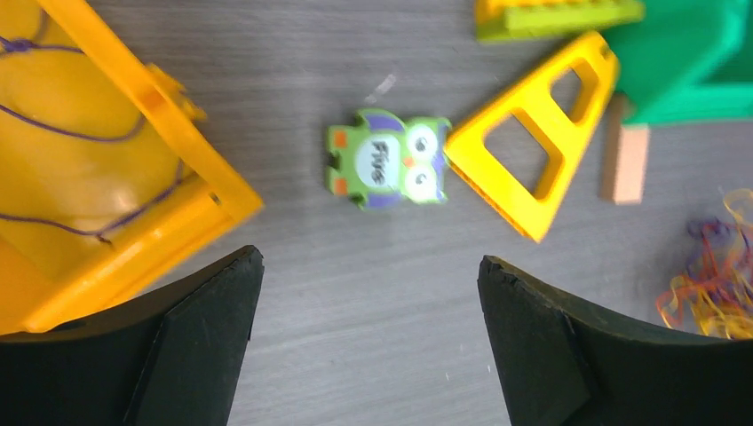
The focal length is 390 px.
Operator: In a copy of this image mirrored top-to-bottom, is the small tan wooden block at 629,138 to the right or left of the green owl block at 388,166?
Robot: right
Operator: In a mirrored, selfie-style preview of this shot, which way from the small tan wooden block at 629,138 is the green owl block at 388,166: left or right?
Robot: right
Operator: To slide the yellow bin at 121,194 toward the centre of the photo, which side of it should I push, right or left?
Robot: left
